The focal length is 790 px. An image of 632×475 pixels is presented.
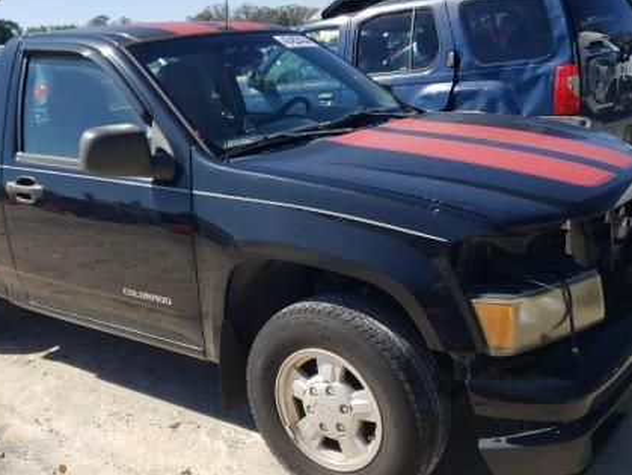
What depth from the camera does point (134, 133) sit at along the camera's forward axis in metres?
3.12

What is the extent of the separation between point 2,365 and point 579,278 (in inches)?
133

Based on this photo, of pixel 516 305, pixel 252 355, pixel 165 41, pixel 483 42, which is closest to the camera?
pixel 516 305

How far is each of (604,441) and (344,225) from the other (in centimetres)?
115

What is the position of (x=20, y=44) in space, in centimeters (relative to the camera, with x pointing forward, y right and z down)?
(400, -152, -100)

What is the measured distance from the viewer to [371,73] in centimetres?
725

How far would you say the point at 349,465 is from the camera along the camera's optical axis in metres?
2.98

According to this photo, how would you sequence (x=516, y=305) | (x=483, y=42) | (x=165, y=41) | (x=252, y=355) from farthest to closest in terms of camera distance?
(x=483, y=42), (x=165, y=41), (x=252, y=355), (x=516, y=305)

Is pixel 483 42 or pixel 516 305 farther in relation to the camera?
pixel 483 42

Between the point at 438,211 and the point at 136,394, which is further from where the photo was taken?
the point at 136,394

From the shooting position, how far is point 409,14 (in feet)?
23.0

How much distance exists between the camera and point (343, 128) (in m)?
3.64

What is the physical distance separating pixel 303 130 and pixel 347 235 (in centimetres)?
96

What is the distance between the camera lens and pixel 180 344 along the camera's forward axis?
11.4 feet

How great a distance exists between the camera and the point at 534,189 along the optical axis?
9.21ft

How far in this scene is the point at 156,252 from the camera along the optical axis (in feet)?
11.0

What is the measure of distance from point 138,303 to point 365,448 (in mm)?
1248

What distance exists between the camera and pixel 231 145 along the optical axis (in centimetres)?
330

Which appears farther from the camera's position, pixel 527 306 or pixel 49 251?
pixel 49 251

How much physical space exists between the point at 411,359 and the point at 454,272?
0.35 meters

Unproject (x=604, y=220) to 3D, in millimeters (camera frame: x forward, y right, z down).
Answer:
(3027, 1075, -62)

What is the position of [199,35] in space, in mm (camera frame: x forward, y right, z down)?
(3826, -566, -985)

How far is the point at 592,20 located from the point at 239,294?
178 inches
